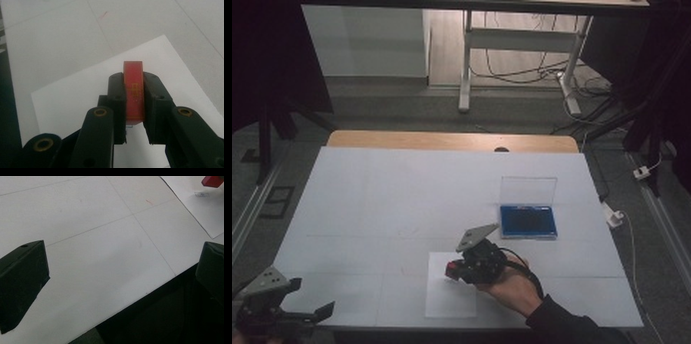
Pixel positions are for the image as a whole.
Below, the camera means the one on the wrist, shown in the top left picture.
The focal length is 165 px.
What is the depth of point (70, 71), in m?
0.167
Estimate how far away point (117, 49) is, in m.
0.171
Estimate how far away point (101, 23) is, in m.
0.187
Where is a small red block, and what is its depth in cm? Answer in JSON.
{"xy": [133, 91], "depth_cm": 9.1}
